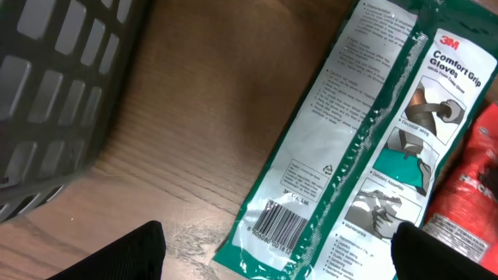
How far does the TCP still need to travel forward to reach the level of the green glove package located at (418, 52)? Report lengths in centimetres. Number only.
16.7
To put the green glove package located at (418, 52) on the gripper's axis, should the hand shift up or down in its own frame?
up
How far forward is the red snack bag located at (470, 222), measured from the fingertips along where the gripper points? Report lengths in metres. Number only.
0.094
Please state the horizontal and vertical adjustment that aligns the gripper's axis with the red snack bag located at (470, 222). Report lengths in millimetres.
right 152, down 81
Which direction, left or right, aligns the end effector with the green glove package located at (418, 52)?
right
